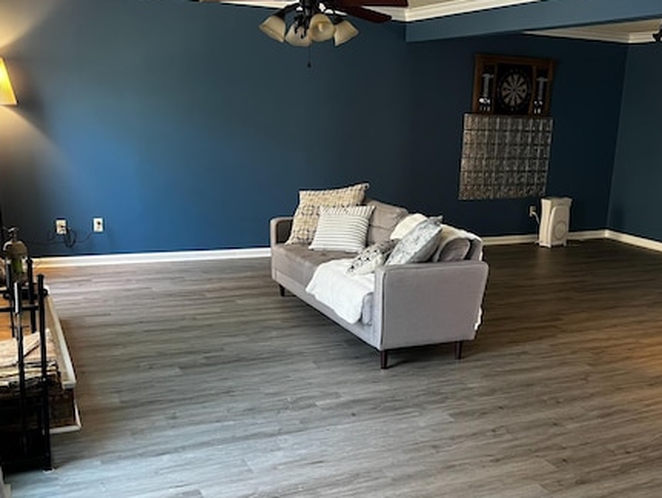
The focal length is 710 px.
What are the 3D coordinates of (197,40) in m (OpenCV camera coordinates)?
(-1.20, -1.88, 6.64)

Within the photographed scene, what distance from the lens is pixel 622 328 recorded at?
5.05 metres

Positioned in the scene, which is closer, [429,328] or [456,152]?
[429,328]

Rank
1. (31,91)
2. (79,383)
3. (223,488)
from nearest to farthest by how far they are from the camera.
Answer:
(223,488), (79,383), (31,91)

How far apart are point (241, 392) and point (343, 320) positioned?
0.91 metres

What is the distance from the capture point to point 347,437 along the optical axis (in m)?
3.29

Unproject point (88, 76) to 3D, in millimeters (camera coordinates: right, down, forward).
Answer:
(-2081, -1481, 6359)

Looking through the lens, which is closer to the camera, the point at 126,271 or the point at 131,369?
the point at 131,369

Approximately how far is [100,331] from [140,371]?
85cm

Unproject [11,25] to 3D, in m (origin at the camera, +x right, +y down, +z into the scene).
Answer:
(-2.59, -1.81, 6.07)

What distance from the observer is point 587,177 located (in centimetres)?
852

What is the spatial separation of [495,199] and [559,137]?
1.10 m

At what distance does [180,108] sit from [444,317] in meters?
3.61

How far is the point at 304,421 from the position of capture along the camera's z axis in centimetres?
346

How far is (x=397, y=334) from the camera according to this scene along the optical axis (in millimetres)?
4149

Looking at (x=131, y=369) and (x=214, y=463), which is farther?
(x=131, y=369)

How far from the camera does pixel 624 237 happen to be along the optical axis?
335 inches

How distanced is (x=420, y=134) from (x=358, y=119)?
73 cm

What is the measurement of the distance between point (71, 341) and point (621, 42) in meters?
7.05

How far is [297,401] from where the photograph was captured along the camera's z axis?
3.69m

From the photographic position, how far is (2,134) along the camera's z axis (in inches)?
242

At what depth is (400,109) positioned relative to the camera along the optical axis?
7.52m

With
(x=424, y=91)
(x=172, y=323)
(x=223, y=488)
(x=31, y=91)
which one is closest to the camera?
(x=223, y=488)
